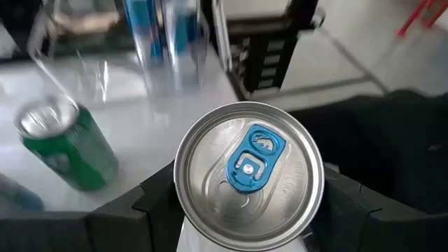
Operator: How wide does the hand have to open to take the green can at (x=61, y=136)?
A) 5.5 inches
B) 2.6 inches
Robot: B)
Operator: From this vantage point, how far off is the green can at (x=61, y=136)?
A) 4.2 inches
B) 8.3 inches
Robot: B)
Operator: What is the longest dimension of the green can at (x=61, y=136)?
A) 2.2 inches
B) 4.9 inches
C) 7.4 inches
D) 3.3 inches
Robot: B)
